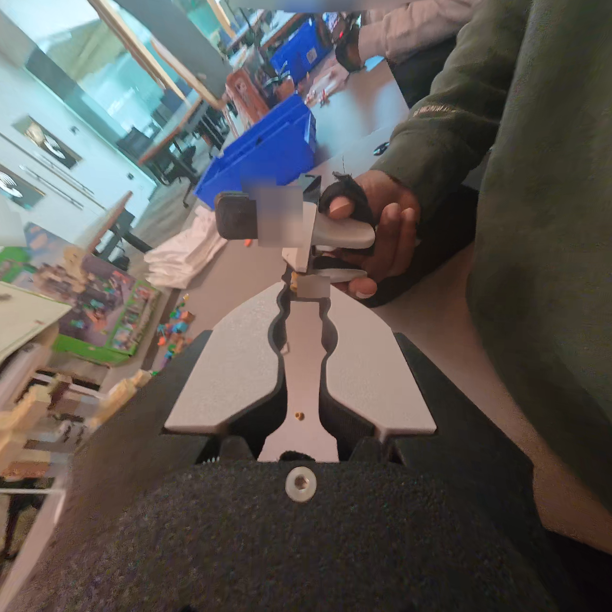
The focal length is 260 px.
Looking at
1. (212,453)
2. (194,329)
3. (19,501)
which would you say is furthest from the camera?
(19,501)

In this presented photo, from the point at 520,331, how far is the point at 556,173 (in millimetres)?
92

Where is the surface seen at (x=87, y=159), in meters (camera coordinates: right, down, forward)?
(-4.007, -2.670, 4.731)

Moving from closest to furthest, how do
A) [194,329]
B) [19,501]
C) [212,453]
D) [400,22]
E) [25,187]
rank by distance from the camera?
[212,453]
[194,329]
[400,22]
[19,501]
[25,187]

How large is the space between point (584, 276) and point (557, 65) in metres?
0.110

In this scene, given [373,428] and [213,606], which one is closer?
[213,606]

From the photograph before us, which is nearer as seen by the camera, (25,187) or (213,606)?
(213,606)

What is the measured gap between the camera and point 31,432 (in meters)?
0.273

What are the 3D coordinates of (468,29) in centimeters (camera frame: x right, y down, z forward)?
(15.0, -25.5, 24.0)

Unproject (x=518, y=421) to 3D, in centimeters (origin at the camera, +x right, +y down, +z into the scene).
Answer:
(14.9, 8.1, 18.1)

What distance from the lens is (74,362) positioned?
79.65 inches

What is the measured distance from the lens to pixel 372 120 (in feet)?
1.731

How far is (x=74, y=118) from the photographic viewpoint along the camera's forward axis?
4698 millimetres

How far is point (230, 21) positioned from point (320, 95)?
601.1 centimetres

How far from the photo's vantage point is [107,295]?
569 mm

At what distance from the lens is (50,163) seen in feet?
13.857

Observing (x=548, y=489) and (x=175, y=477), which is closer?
(x=175, y=477)

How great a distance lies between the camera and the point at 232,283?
49.7cm

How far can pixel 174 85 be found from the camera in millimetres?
4316

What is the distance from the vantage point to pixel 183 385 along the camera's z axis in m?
0.072

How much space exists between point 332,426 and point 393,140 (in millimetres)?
279

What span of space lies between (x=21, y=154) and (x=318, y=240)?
6.189 m

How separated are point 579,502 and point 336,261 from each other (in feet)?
0.674
